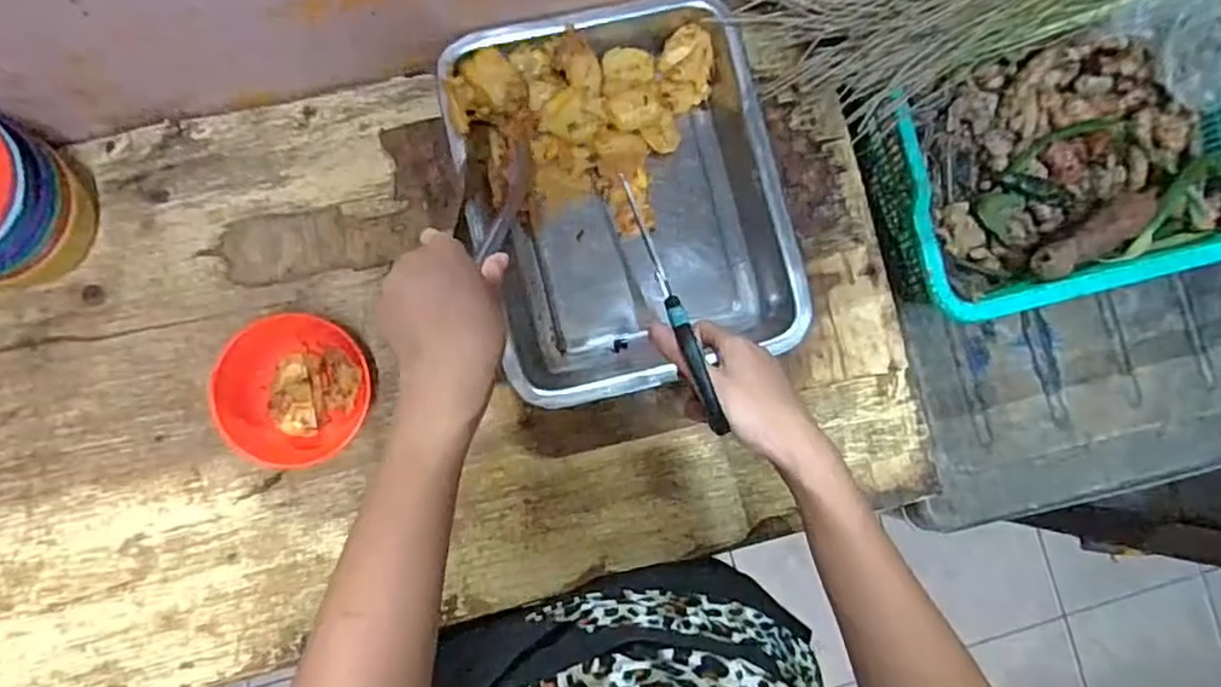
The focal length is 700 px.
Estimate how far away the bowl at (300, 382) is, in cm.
53.3
